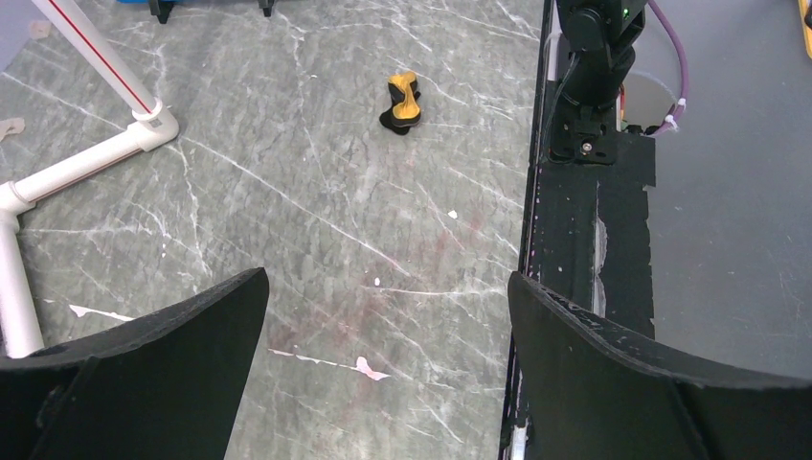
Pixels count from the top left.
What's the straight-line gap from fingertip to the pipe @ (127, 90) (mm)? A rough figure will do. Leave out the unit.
418

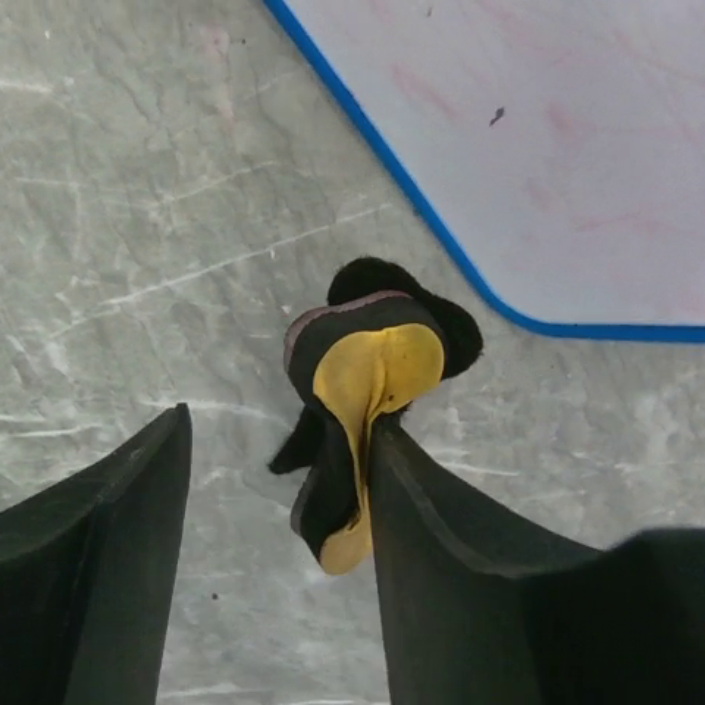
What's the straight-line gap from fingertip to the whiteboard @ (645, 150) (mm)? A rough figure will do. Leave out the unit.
138

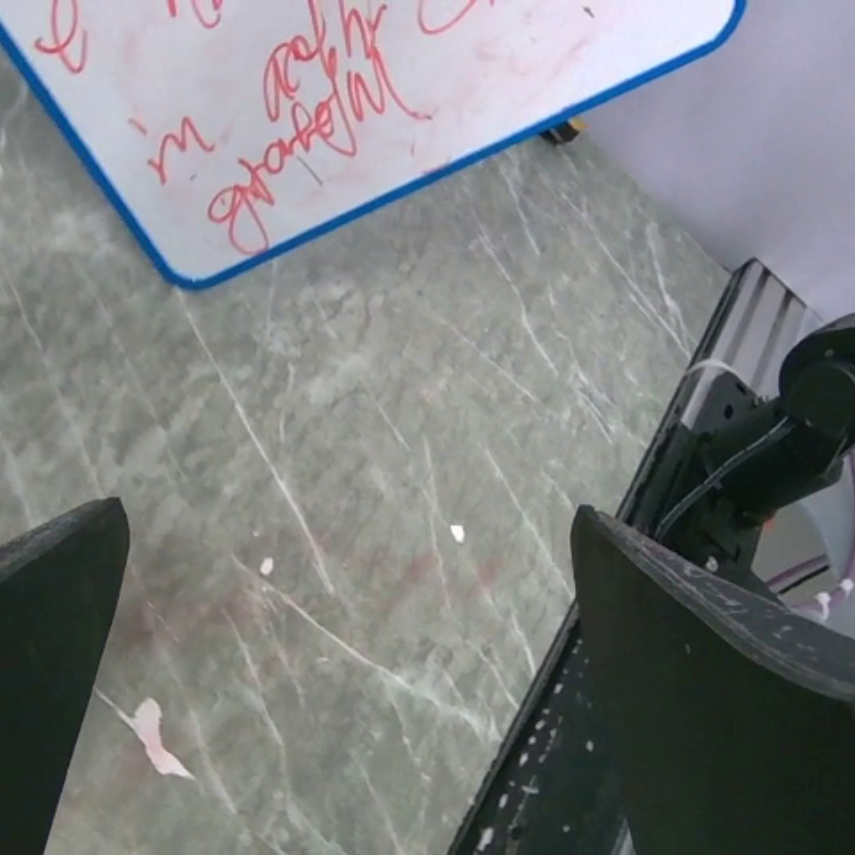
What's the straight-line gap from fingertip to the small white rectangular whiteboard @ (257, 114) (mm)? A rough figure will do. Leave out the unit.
250

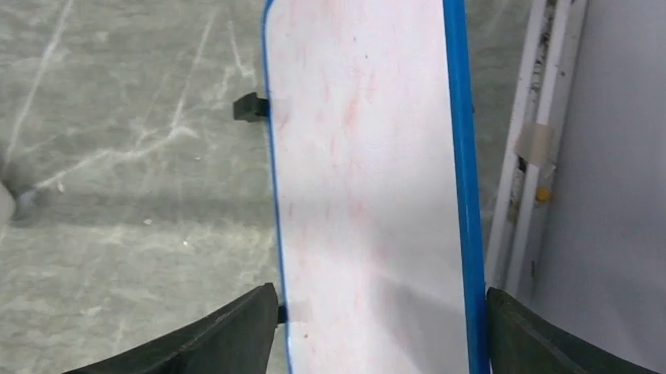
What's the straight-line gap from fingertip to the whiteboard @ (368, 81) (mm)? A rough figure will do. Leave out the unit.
93

